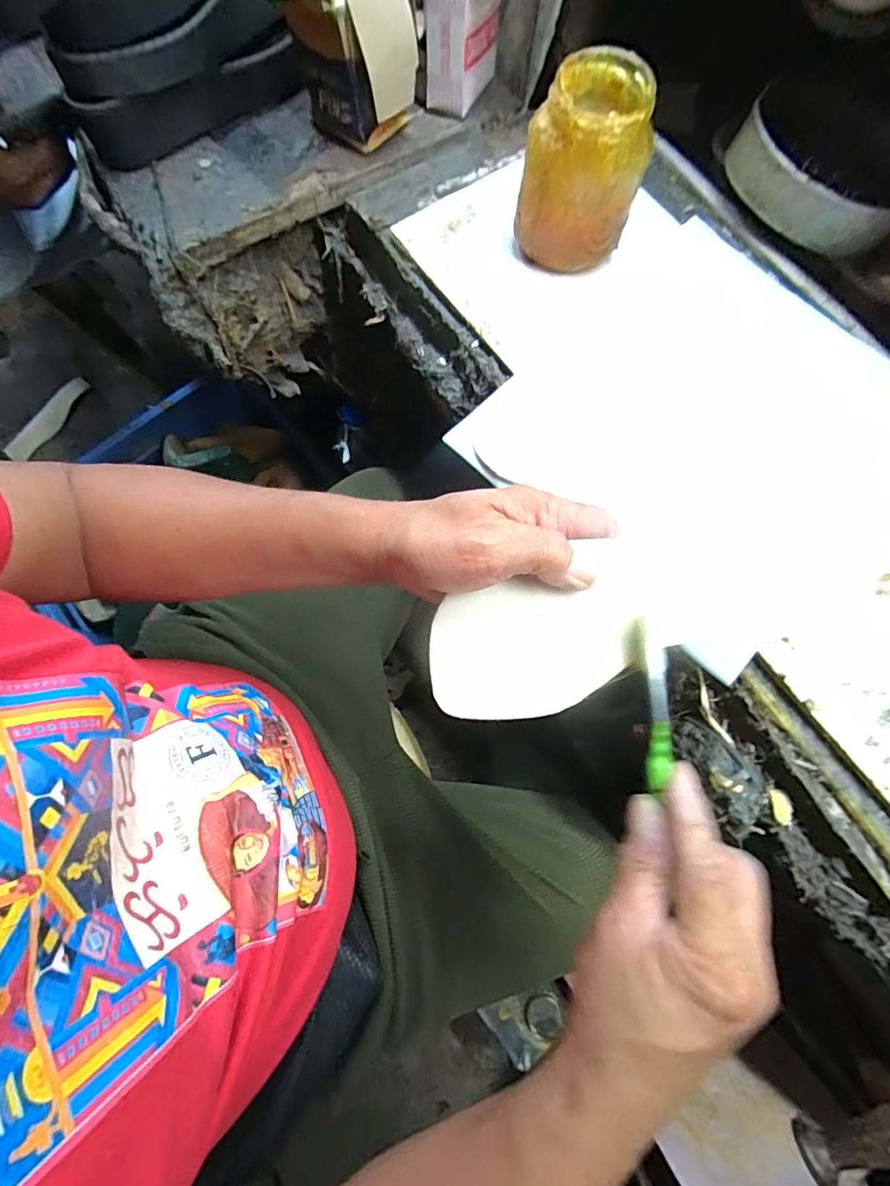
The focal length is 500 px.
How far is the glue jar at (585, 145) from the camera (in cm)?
36.1
